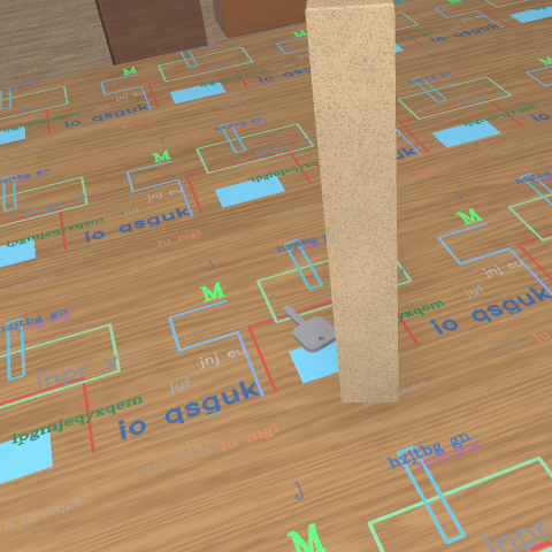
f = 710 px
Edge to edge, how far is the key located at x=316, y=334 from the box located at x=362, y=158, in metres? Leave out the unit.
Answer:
0.004
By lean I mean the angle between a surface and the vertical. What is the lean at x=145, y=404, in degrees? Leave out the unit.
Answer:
90
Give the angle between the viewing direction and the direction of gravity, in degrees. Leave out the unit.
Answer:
50
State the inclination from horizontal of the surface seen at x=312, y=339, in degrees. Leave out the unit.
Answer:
1
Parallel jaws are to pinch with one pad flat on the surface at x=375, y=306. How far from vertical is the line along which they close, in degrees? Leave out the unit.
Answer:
90
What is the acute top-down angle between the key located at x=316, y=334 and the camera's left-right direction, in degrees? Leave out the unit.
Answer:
56
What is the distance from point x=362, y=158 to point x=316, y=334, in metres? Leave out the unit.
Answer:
0.182
